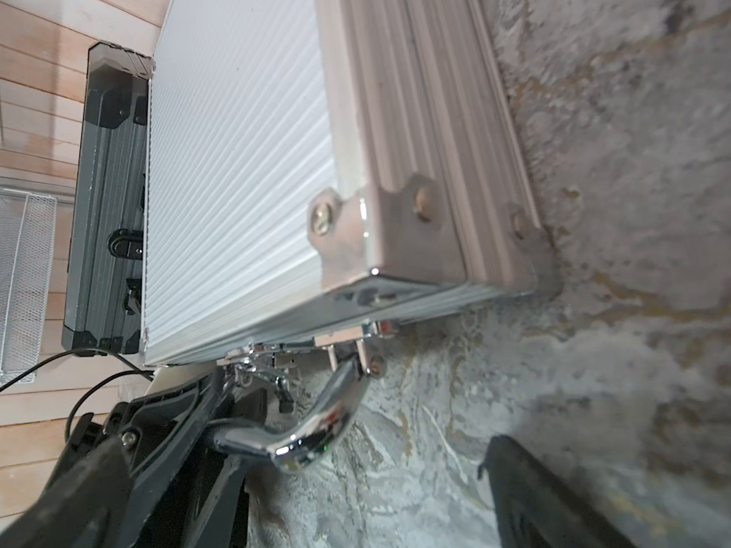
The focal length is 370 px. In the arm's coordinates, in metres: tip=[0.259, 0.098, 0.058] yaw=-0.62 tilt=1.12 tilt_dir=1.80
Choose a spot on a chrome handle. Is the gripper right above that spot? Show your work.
Chrome handle: pixel (307, 425)
Spot straight below the gripper: (438, 430)
Error right in the image ≈ -0.017 m
Error up in the image ≈ 0.004 m
Image right, in the arm's axes = (cos(yaw), sin(yaw)) = (cos(-0.62), sin(-0.62)) = (0.814, -0.581)
Image up, in the arm's axes = (-sin(yaw), cos(yaw)) = (0.581, 0.814)
Move = error right × image right + error up × image up = -0.017 × (0.814, -0.581) + 0.004 × (0.581, 0.814) = (-0.012, 0.013) m
Target = tip + move = (0.259, 0.098) + (-0.012, 0.013) = (0.247, 0.111) m
Length of the move = √((-0.012)² + 0.013²) = 0.018 m
Lined up (within 0.02 m)? 0.018 < 0.02, so yes
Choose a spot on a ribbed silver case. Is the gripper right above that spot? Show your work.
Ribbed silver case: pixel (240, 164)
Spot straight below the gripper: (438, 430)
Error right in the image ≈ -0.023 m
Error up in the image ≈ 0.080 m
Image right, in the arm's axes = (cos(yaw), sin(yaw)) = (cos(-0.62), sin(-0.62)) = (0.814, -0.581)
Image up, in the arm's axes = (-sin(yaw), cos(yaw)) = (0.581, 0.814)
Move = error right × image right + error up × image up = -0.023 × (0.814, -0.581) + 0.080 × (0.581, 0.814) = (0.028, 0.078) m
Target = tip + move = (0.259, 0.098) + (0.028, 0.078) = (0.287, 0.176) m
Length of the move = √(0.028² + 0.078²) = 0.083 m
Lined up (within 0.02 m)? 0.083 ≥ 0.02, so no
